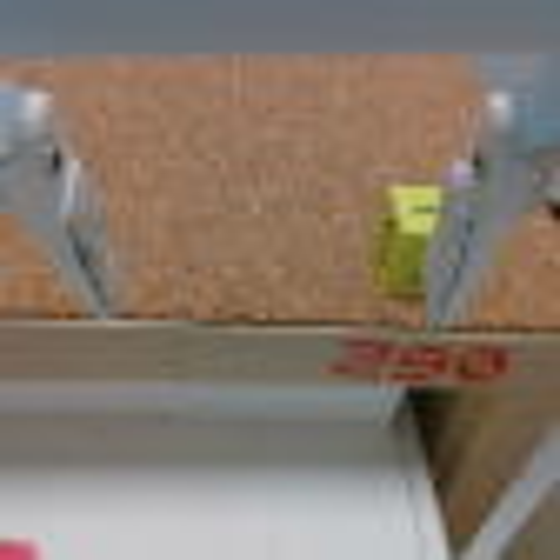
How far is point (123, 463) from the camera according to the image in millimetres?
350

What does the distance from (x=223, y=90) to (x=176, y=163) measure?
82 millimetres

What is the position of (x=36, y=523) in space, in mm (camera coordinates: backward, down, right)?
(-322, 110, -113)

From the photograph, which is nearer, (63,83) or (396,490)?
(396,490)

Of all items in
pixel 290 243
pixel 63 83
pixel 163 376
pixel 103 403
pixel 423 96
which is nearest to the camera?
pixel 163 376

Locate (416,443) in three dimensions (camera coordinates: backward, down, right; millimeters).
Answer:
(-386, 89, 71)

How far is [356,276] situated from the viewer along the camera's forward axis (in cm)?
31.2

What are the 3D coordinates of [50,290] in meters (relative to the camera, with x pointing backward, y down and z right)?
(-0.280, 0.003, -0.094)

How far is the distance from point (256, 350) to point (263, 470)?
93 millimetres

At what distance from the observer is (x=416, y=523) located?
35.1cm

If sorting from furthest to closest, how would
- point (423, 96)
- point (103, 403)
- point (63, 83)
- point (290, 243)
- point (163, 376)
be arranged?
point (423, 96), point (63, 83), point (103, 403), point (290, 243), point (163, 376)

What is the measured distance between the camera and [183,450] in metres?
0.360

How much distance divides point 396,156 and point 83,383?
0.205 meters

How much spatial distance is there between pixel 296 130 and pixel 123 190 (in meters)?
0.111

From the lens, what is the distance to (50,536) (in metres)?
0.318

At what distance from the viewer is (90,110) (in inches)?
14.88

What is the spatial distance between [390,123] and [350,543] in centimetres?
23.4

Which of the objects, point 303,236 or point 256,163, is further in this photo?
point 256,163

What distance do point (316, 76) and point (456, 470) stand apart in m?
0.250

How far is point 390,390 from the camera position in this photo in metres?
0.373

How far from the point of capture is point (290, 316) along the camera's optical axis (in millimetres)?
289

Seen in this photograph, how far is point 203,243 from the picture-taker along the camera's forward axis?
1.029ft

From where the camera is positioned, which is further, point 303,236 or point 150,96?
point 150,96
